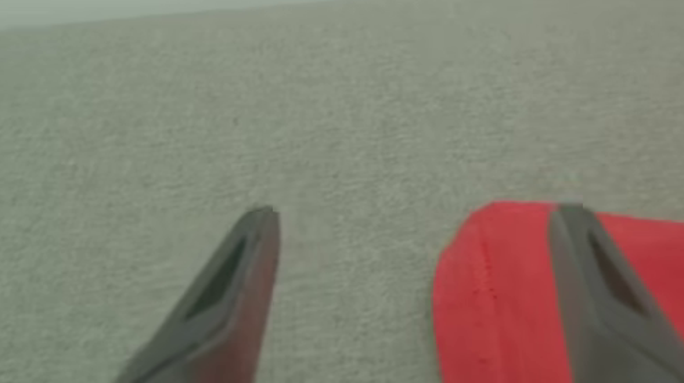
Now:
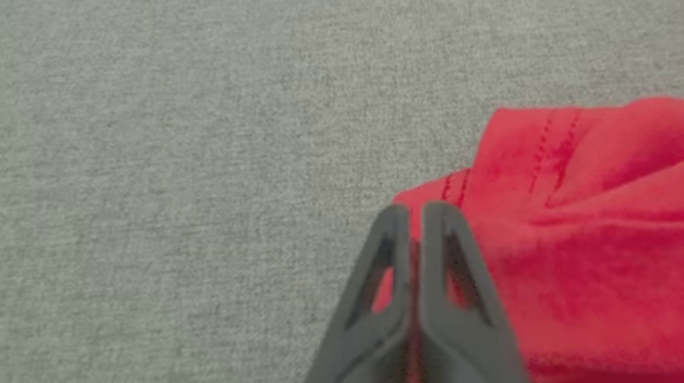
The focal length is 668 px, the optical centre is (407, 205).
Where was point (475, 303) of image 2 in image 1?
on the gripper
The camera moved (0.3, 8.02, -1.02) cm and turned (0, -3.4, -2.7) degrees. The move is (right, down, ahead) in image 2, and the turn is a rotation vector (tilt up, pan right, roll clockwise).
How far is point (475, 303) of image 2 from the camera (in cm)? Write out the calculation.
Match in image 1: it moves with the camera, so can't triangulate
Estimated depth ≈ 8.7 cm
